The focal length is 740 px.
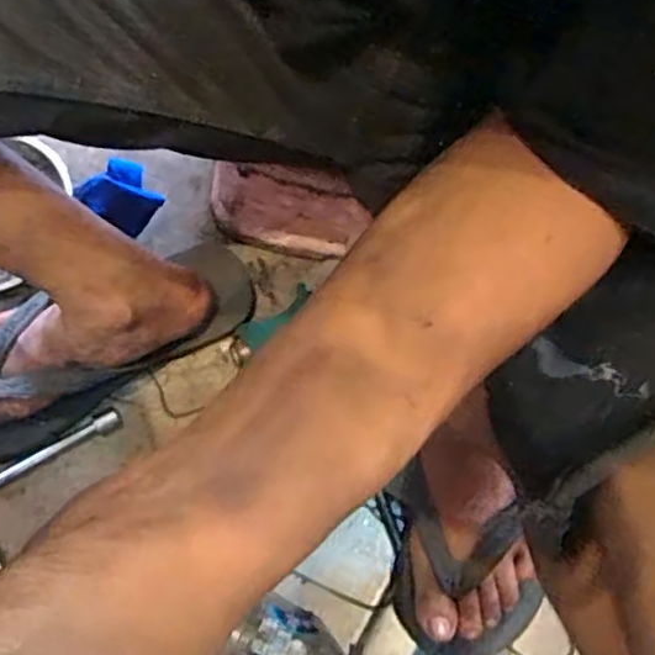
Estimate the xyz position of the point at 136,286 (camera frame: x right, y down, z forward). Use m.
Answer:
(-0.143, -0.031, 0.548)

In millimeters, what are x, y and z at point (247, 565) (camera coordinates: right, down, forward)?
(-20, 59, 186)

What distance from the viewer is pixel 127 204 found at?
2.133 feet

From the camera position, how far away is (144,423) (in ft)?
2.13

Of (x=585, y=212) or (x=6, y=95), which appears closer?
(x=585, y=212)

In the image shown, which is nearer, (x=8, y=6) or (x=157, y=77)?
(x=8, y=6)

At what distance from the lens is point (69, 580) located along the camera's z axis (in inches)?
6.51

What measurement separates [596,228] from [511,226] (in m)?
0.04

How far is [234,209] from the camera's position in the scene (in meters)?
0.62

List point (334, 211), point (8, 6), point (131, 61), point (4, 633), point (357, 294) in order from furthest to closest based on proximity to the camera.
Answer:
1. point (334, 211)
2. point (131, 61)
3. point (8, 6)
4. point (357, 294)
5. point (4, 633)

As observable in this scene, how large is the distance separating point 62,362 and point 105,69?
26.9cm

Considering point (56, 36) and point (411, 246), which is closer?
point (411, 246)

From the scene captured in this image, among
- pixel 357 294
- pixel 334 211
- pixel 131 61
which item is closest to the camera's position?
pixel 357 294

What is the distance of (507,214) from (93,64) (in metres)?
0.24

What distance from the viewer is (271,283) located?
26.35 inches

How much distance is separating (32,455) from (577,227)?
50.5cm

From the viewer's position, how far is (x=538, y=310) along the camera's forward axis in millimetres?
269

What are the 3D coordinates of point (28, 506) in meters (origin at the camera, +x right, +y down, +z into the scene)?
(-0.251, 0.150, 0.622)

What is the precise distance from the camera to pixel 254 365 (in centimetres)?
23.9

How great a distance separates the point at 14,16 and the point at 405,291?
252 mm

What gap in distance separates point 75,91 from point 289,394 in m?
0.25

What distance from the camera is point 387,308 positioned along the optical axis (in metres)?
0.25

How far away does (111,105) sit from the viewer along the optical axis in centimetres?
39.9
